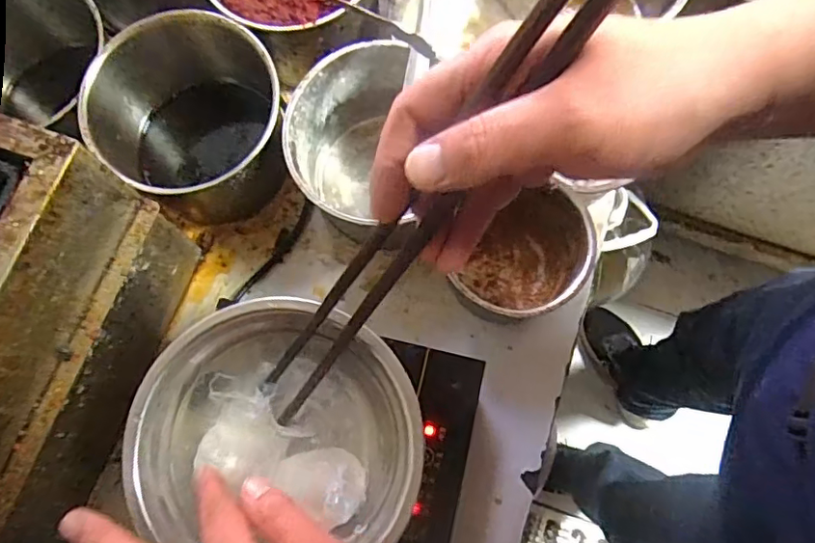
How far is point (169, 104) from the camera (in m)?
0.439
